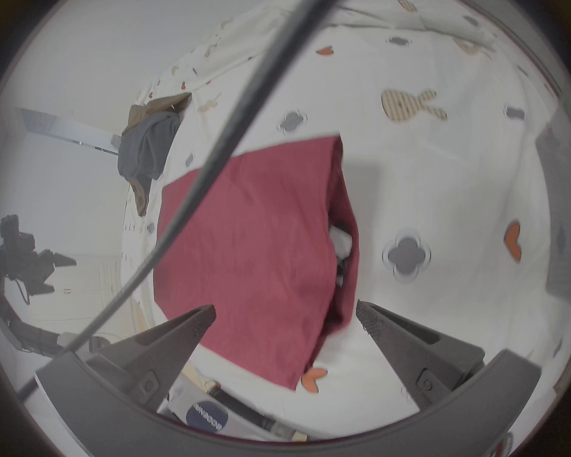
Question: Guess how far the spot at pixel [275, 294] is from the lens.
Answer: It's about 0.128 meters away.

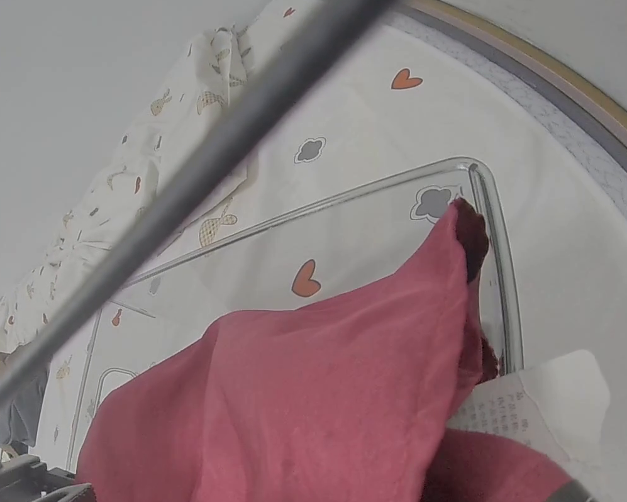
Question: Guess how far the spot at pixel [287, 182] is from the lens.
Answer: It's about 0.423 meters away.

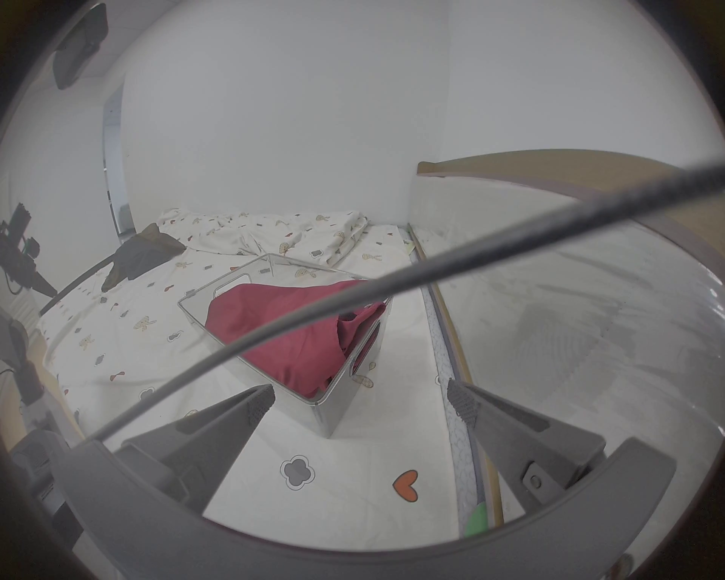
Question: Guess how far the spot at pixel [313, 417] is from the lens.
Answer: It's about 0.184 meters away.

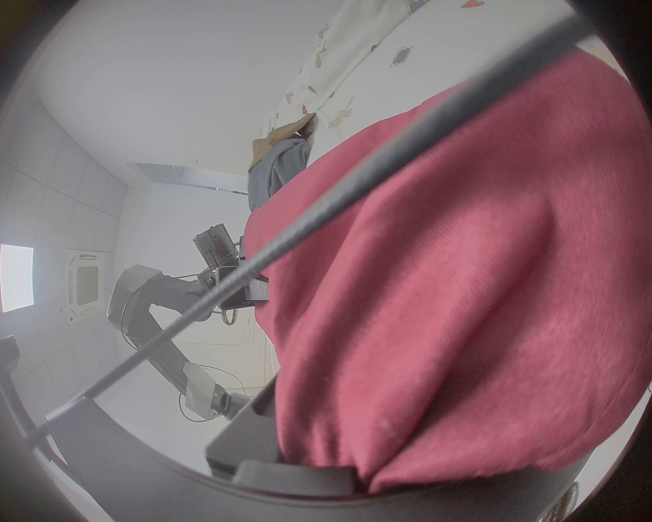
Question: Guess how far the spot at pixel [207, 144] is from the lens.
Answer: It's about 1.265 meters away.

